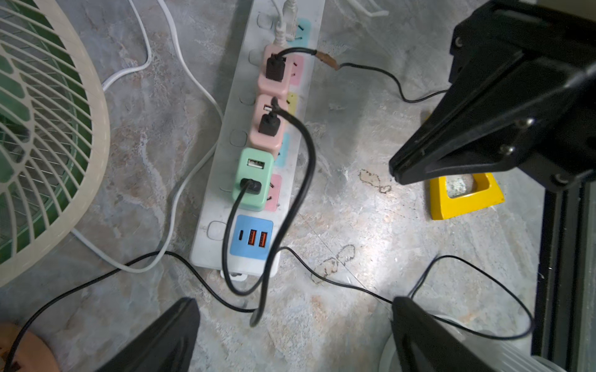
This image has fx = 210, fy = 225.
- Which of these is closer to the viewer: point (420, 317) or point (273, 271)? Reply in plain English.
- Point (420, 317) is closer.
- What is the Euclidean distance between point (352, 92) and point (420, 317)? Roughly is fine. Reply in plain English.
- About 0.24 meters, straight-line.
- Between point (337, 128) and point (133, 271), how far is it? Roughly is fine. Reply in plain English.
- Roughly 0.25 meters in a straight line.
